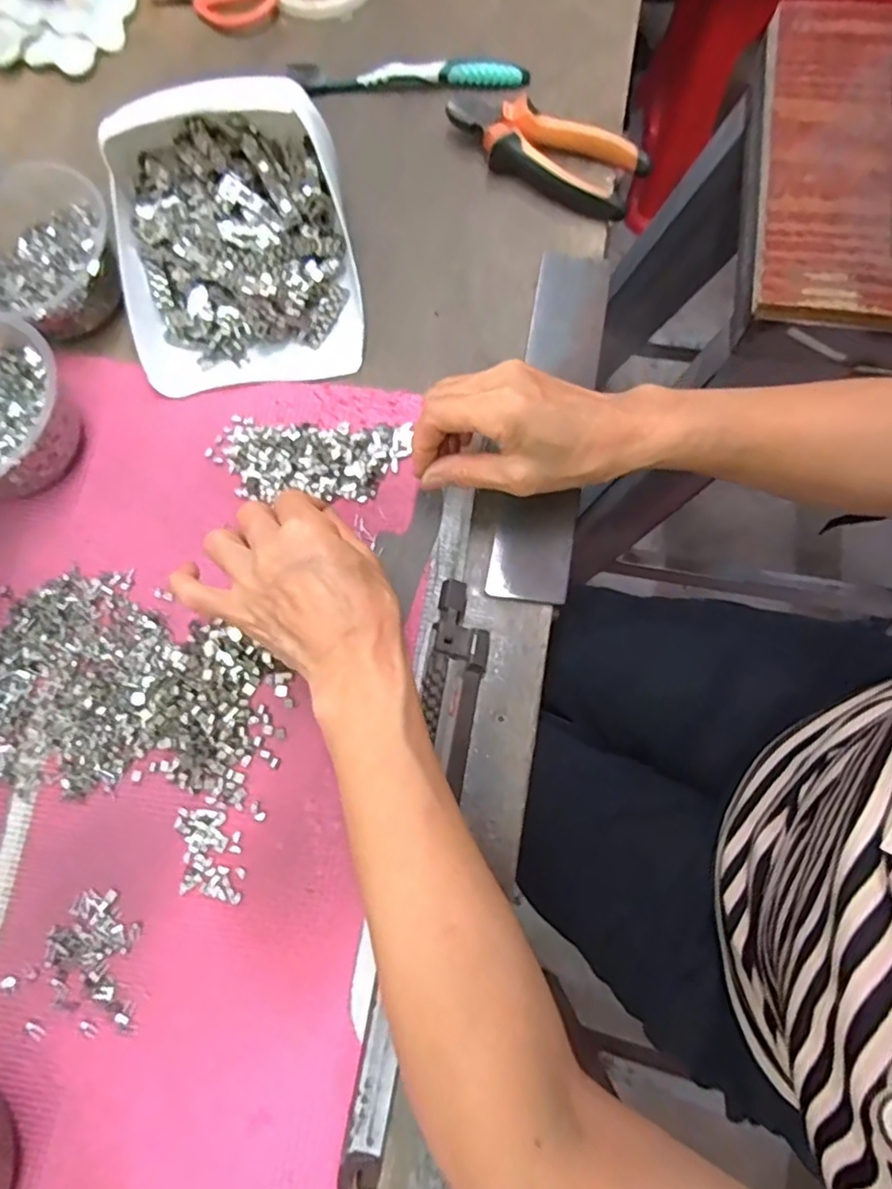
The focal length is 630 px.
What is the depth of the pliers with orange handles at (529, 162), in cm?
45.9
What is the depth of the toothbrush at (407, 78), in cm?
48.5
